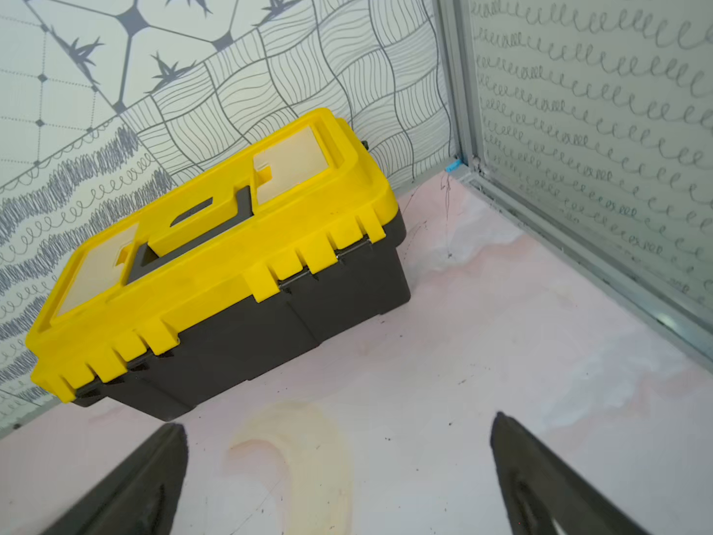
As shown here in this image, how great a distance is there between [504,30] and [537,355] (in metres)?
0.299

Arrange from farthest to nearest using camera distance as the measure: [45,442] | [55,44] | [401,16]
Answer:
[45,442] → [401,16] → [55,44]

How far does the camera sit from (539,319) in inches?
12.65

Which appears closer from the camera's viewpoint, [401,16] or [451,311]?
[451,311]

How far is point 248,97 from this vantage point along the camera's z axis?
1.244 feet

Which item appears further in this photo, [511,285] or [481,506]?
[511,285]

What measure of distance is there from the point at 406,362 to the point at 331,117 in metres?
0.241

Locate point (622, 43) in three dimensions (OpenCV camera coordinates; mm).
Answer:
(191, -152, 245)

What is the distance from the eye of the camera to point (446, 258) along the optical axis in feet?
1.327

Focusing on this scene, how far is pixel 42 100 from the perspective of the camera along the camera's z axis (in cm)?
30.7

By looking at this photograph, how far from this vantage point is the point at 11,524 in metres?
0.381

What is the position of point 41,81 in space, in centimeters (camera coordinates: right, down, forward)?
(-31.6, -17.4, 29.8)

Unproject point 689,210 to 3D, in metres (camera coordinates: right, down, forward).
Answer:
(0.251, -0.041, 0.265)

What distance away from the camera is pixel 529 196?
432 millimetres

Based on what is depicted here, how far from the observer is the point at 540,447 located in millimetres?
82

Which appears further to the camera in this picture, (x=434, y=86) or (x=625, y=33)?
(x=434, y=86)

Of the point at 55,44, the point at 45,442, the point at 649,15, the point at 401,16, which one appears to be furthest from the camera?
the point at 45,442

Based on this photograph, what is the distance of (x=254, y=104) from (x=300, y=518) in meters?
0.407

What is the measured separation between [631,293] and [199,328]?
0.402 m

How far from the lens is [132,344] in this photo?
10.71 inches

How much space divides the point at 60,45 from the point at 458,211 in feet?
1.531

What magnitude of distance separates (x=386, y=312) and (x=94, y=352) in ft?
0.926

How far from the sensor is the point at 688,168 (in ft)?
0.819
